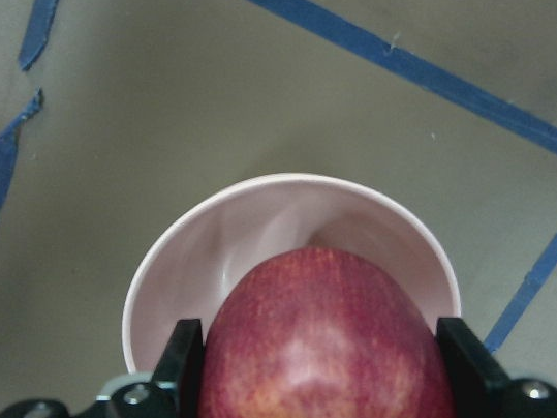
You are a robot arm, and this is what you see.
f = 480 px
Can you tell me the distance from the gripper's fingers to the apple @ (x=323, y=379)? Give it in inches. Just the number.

1.9

